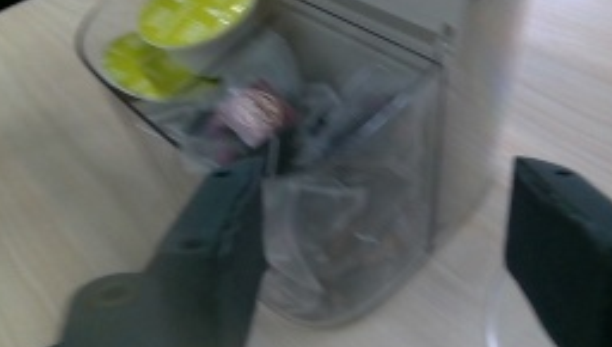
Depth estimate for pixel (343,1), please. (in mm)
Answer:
187 millimeters
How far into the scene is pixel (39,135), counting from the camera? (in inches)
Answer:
14.4 inches
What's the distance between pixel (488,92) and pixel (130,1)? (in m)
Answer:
0.164 meters
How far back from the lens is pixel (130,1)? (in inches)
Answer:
9.5 inches
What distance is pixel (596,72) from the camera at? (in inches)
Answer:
12.6 inches
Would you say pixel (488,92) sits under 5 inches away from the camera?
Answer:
no
